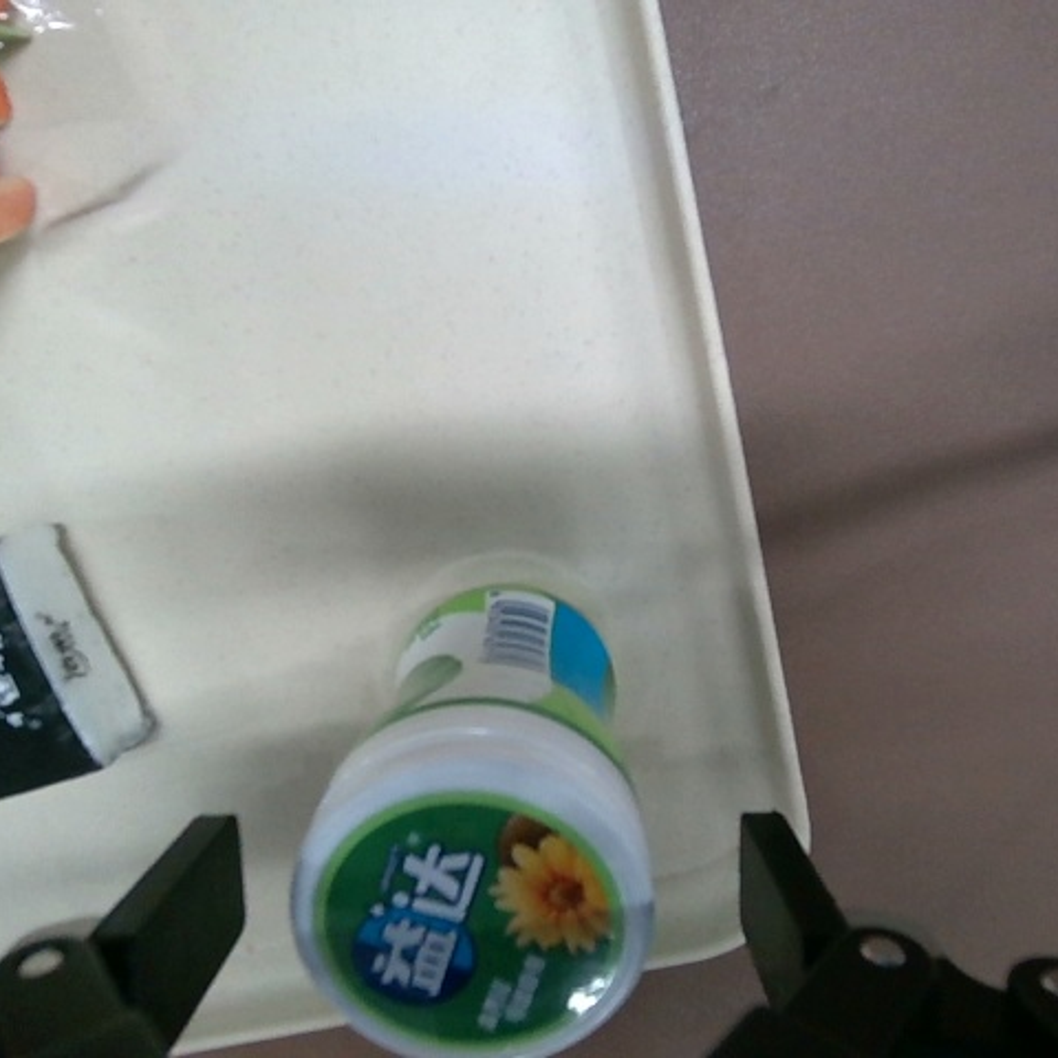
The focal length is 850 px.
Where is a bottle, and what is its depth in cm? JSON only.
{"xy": [477, 860], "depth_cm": 12.1}
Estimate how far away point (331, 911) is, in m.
0.124
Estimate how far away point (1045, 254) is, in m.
0.178
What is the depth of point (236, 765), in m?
0.210
